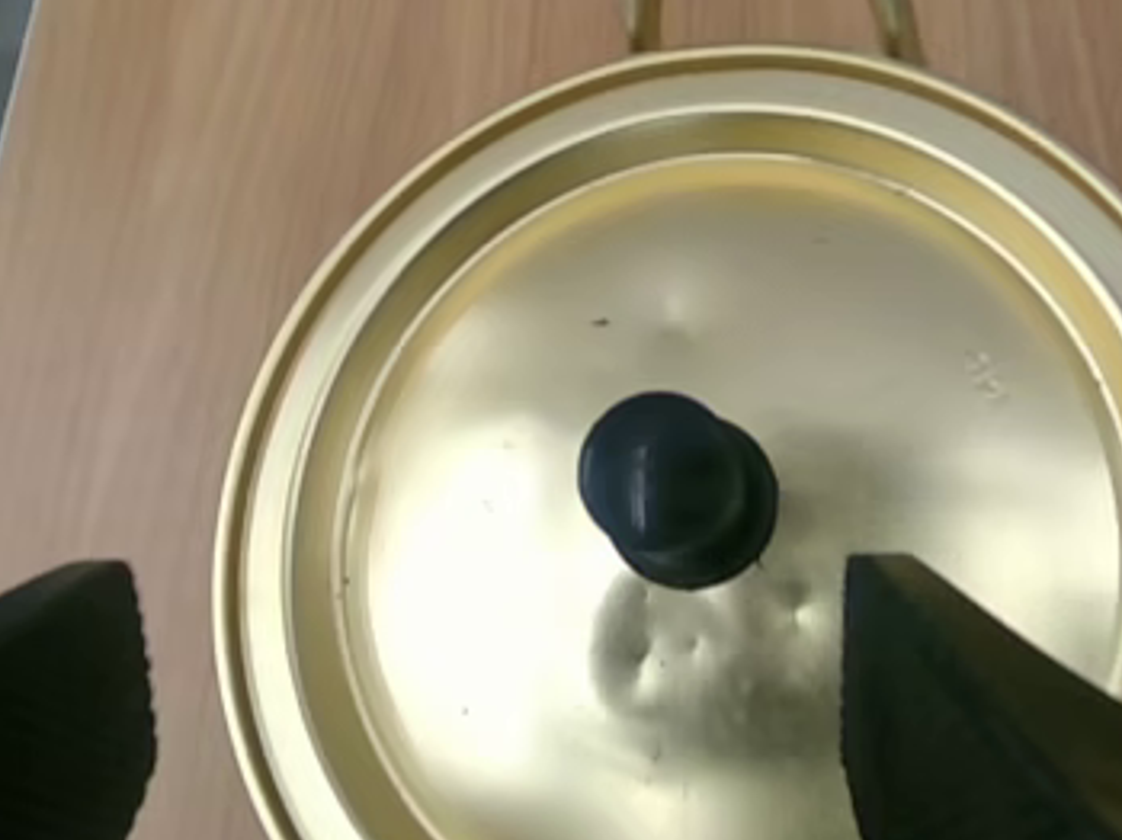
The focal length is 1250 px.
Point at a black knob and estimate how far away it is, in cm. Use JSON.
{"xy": [681, 488], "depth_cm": 17.6}
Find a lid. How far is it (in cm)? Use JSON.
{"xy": [716, 325], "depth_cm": 21.1}
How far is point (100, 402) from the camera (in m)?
0.34
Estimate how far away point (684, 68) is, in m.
0.23
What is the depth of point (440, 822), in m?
0.20
